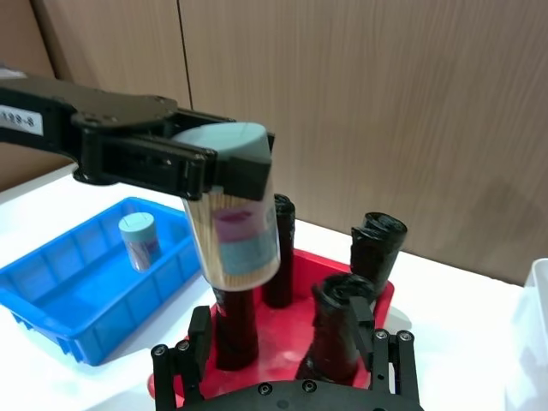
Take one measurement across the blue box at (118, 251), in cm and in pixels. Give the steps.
Physical size ~ 24.9 cm
Edge pixels: (35, 330), (166, 207)
Apparent size = sqrt((166 - 35)**2 + (330 - 207)**2) = 180 px
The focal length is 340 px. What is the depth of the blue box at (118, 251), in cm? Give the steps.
Depth = focal length * physical size / apparent size = 340 * 24.9 / 180 = 47.0 cm
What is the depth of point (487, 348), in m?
0.414
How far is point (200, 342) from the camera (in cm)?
14.1
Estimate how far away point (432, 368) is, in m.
0.392
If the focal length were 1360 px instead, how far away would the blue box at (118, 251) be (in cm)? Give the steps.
Depth = focal length * physical size / apparent size = 1360 * 24.9 / 180 = 188.1 cm
